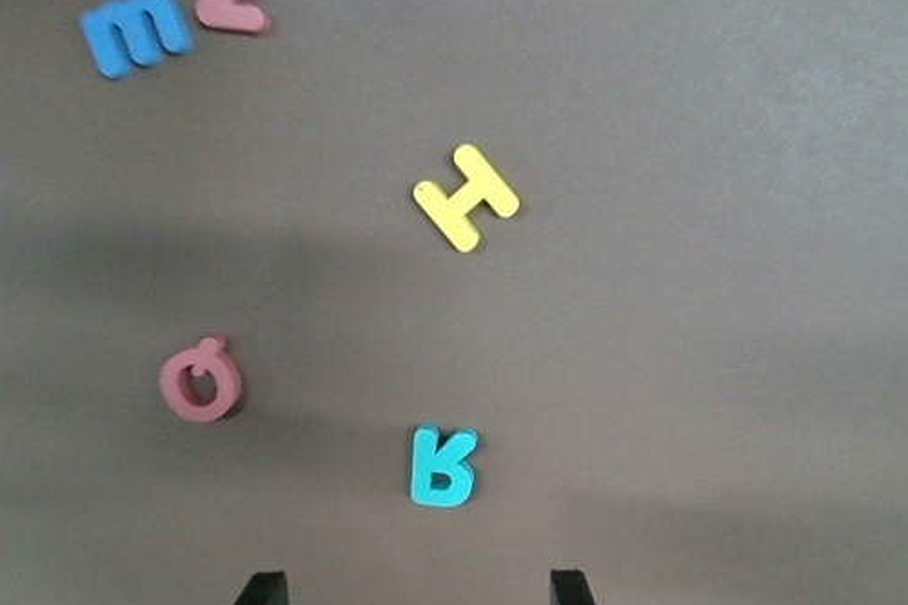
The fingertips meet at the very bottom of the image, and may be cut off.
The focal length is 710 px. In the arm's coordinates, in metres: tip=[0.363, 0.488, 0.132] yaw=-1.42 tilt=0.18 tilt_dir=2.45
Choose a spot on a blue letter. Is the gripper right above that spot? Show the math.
Blue letter: pixel (434, 462)
Going straight down, the gripper lands at: (479, 412)
Offset right in the picture: about -0.017 m
Offset up in the picture: about -0.020 m
Picture right, in the arm's axes = (cos(yaw), sin(yaw)) = (cos(-1.42), sin(-1.42)) = (0.150, -0.989)
Picture up, in the arm's axes = (-sin(yaw), cos(yaw)) = (0.989, 0.150)
Move = offset right * picture right + offset up * picture up = -0.017 * (0.150, -0.989) + (-0.020) * (0.989, 0.150) = (-0.022, 0.014) m
Goal = tip + move = (0.363, 0.488) + (-0.022, 0.014) = (0.341, 0.502) m
Distance to move = sqrt((-0.022)^2 + 0.014^2) = 0.026 m
Lined up (within 0.02 m)? 0.026 >= 0.02, so no
